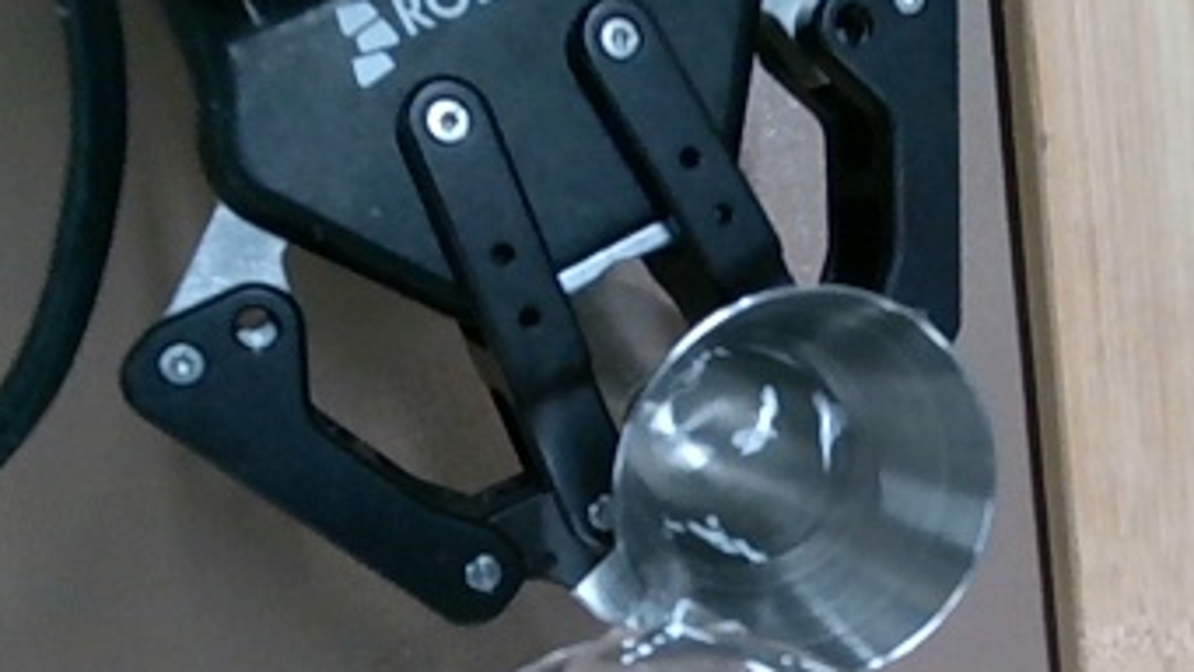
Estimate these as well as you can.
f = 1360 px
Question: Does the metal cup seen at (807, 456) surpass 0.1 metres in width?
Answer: no

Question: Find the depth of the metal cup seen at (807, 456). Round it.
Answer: Depth: 17 centimetres.

